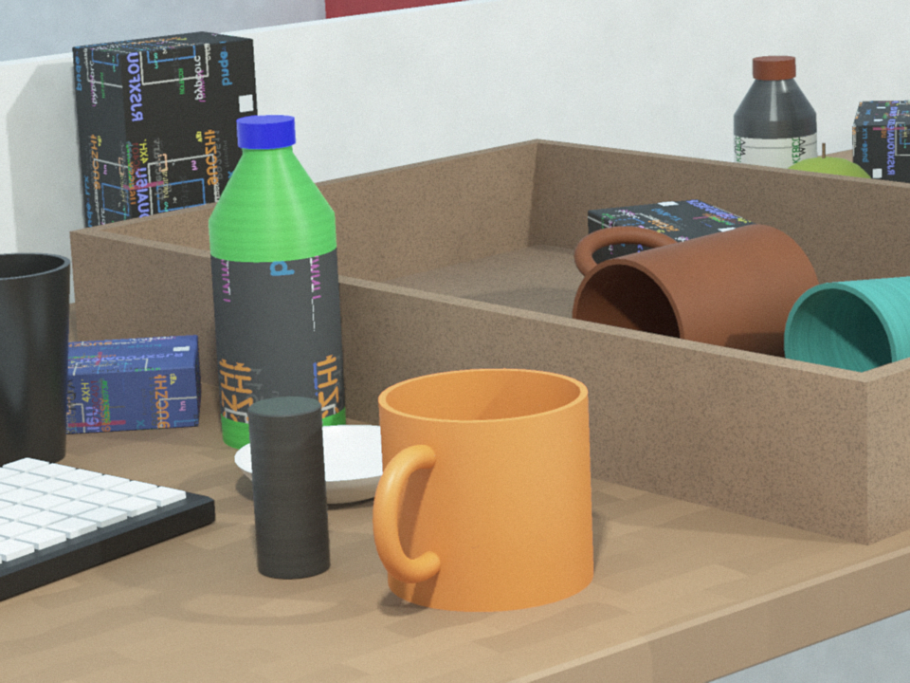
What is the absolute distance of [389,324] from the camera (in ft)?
4.52

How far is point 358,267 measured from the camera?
5.659ft

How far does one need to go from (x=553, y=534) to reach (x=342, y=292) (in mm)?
331

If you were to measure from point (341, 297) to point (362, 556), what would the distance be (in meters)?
0.25

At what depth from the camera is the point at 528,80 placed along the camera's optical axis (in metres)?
1.97

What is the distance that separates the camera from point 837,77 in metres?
2.18

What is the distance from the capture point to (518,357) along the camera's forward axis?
4.295ft

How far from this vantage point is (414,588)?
1.11 metres

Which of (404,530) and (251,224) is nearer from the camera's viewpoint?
(404,530)

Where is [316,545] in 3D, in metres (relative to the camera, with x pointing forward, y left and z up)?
(1.155, 0.061, -0.090)

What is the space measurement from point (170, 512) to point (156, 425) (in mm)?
199

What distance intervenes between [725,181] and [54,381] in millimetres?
540

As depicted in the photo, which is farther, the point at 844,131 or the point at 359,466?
the point at 844,131

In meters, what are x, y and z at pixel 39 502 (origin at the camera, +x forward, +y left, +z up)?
(1.228, 0.195, -0.075)

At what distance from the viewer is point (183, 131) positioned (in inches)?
65.59

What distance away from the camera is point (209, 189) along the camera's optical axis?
5.526ft

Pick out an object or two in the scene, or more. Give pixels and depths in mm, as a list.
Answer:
- box [134,384]: 1404 mm
- mug [484,489]: 1090 mm
